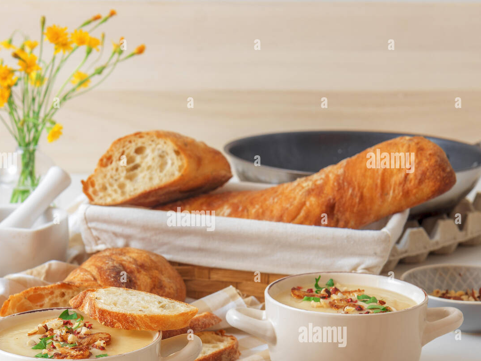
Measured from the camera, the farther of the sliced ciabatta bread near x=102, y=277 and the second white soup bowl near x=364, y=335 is the sliced ciabatta bread.
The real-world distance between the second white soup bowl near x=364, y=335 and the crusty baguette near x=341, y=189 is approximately 215 millimeters.
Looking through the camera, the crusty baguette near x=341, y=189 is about 877 millimeters away.
